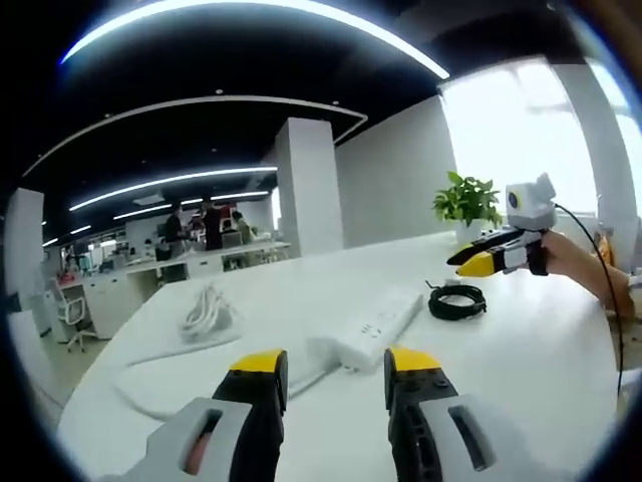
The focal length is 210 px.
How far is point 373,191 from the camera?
3108 mm

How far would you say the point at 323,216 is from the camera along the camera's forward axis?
2.832 metres

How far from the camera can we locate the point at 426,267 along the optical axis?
59.4 cm

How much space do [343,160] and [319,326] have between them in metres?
3.692

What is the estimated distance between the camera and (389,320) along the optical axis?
25.9 cm

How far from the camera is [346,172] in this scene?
3522 millimetres

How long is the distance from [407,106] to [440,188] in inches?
55.39

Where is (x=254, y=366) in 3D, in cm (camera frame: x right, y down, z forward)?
(-3.5, 5.2, 8.4)

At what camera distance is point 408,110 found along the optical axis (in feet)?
7.613

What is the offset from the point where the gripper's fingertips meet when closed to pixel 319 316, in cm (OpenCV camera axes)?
(-1.7, 6.0, 23.3)

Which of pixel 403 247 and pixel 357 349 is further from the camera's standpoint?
pixel 403 247

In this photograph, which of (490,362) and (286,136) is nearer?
(490,362)

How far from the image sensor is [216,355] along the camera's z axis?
0.240m

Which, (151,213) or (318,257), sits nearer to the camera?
(318,257)

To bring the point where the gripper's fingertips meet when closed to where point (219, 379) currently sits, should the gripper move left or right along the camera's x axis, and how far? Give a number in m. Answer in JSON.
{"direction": "left", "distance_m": 0.128}

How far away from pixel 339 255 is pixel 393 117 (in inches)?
103.71

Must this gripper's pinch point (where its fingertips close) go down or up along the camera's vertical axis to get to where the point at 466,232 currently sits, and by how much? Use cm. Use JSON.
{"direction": "up", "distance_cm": 14.5}

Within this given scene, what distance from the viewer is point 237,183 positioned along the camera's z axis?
418.8cm

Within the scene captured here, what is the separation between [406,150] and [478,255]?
2816 mm

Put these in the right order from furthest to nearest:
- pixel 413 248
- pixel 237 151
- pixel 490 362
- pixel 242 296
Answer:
pixel 237 151
pixel 413 248
pixel 242 296
pixel 490 362

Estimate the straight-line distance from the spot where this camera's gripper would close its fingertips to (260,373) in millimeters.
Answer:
54

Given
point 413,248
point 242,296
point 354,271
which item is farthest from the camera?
point 413,248

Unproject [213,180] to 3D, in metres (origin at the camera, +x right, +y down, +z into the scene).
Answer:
(-2.571, -1.589, 3.932)

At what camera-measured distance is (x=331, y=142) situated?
9.305ft

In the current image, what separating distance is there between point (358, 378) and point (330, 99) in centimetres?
304.8

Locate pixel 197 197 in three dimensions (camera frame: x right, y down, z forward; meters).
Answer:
(-2.911, -1.213, 3.847)

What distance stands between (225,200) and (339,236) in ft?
9.237
